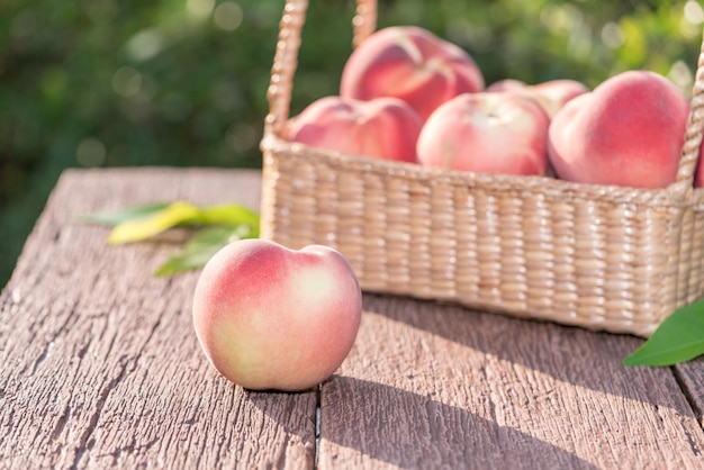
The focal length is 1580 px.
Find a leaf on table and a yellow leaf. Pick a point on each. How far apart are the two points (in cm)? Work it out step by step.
Leaf on table: at (202, 249), depth ≈ 87.8 cm
Yellow leaf: at (153, 224), depth ≈ 91.8 cm
Offset across the image ≈ 3.5 cm
Depth offset = 91.8 - 87.8 = 4.0 cm
Total distance = sqrt(offset across the image^2 + depth offset^2) = sqrt(3.5^2 + 4.0^2) = 5.3 cm
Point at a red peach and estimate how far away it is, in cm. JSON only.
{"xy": [276, 313], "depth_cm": 68.2}
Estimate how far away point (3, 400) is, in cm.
67.9
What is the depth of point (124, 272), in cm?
85.2
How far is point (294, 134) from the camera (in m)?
0.852
